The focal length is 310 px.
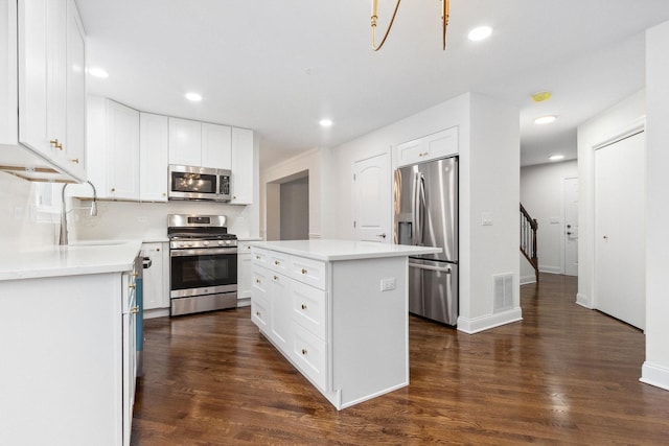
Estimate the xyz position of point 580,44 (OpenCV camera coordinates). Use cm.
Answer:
(187, -136, 234)

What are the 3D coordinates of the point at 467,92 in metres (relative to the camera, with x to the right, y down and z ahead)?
(1.38, -1.36, 3.19)

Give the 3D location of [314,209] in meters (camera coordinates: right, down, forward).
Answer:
(-0.38, -0.25, 5.71)

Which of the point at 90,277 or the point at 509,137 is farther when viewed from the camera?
the point at 509,137

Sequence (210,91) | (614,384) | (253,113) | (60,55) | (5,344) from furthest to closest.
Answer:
(253,113) → (210,91) → (614,384) → (60,55) → (5,344)

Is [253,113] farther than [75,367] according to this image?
Yes

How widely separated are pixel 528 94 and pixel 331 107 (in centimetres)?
212

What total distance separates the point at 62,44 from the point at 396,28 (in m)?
1.99

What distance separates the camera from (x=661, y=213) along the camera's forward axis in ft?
6.89

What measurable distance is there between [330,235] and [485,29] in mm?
3957

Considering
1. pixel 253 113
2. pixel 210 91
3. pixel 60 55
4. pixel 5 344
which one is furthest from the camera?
pixel 253 113

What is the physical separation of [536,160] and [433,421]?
21.5 ft

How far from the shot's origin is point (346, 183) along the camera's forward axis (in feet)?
17.3

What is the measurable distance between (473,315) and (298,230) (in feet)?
20.1

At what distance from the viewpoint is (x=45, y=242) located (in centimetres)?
206

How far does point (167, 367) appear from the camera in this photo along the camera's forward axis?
239cm

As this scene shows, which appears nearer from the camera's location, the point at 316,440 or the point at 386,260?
the point at 316,440

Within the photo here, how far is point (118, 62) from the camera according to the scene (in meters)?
2.59

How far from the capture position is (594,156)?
3990 millimetres

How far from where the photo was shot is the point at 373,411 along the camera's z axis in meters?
1.81

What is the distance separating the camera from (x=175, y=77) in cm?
286

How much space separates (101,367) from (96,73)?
8.98 ft

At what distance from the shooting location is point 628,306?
339 cm
